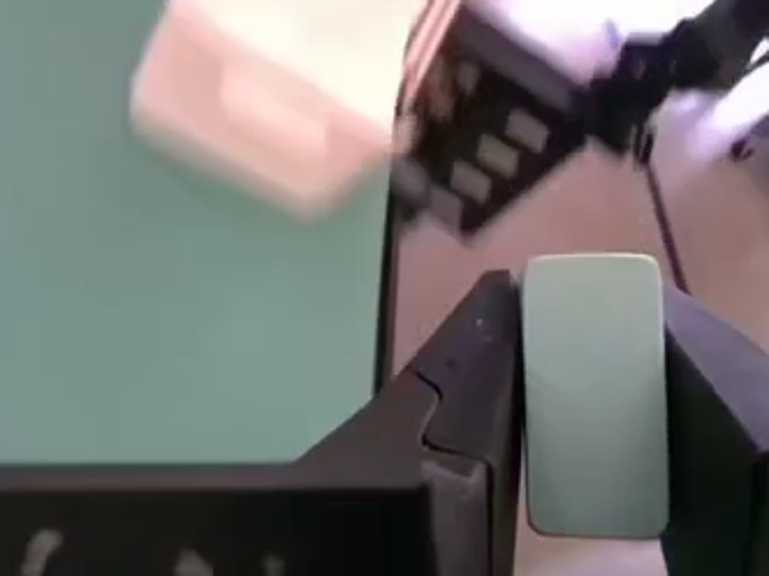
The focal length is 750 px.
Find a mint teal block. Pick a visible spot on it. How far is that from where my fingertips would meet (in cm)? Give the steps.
Where the fingertips would meet: at (566, 318), depth ~ 11.0 cm
Mint teal block: at (591, 294), depth ~ 8.8 cm
Forward = object depth - fingertip depth = 8.8 - 11.0 = -2.2 cm
Right of the fingertips ~ 0.1 cm
Down from the fingertips ~ -0.6 cm
Distance = sqrt(forward**2 + right**2 + down**2) = sqrt((-2.2)**2 + 0.1**2 + (-0.6)**2) = 2.3 cm
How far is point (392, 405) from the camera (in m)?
0.066
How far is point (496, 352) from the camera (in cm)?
7.8
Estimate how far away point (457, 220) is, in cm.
82.3
